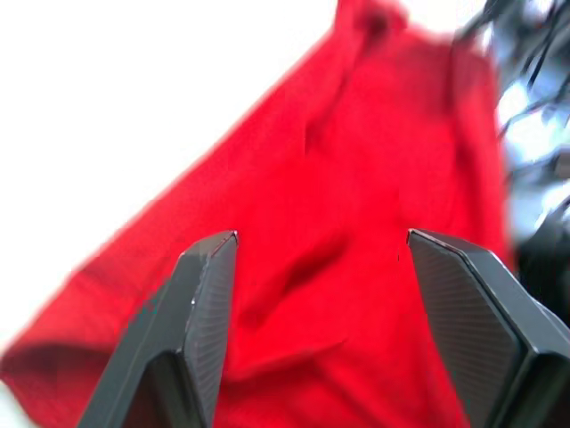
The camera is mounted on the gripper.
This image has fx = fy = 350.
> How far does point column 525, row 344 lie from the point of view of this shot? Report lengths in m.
About 0.057 m
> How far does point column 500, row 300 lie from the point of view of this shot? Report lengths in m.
About 0.063 m
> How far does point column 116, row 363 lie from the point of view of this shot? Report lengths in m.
About 0.057 m
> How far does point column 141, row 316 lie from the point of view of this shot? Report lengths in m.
About 0.064 m
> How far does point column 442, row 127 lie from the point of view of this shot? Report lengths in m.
About 0.267 m
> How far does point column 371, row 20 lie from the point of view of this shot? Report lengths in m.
About 0.316 m
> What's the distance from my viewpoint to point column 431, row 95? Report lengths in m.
About 0.286 m
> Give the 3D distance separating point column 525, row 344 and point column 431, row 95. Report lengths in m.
About 0.270 m
